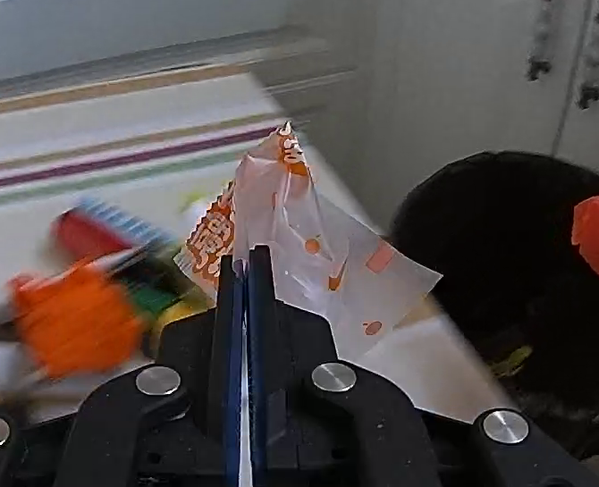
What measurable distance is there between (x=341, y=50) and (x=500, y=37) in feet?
1.041

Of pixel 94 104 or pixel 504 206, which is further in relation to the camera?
pixel 504 206

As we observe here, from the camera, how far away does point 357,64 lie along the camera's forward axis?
0.891m

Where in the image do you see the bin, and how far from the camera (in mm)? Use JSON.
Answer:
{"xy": [521, 251], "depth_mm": 518}

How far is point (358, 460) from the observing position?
0.069 meters

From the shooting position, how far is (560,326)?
0.521 m

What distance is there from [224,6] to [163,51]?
4.37 inches

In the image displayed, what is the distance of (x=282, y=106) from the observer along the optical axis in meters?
0.883

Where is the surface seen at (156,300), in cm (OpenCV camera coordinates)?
(-6.2, 2.6, 23.4)

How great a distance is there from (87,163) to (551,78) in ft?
1.634

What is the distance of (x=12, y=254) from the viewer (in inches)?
10.89

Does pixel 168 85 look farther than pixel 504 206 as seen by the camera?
No

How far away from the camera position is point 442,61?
727 millimetres

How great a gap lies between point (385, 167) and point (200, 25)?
0.424 metres

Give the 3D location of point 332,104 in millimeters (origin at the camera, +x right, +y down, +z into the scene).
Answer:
(58, -238, 923)

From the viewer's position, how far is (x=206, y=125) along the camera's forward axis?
381 millimetres

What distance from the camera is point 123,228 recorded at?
27.2cm
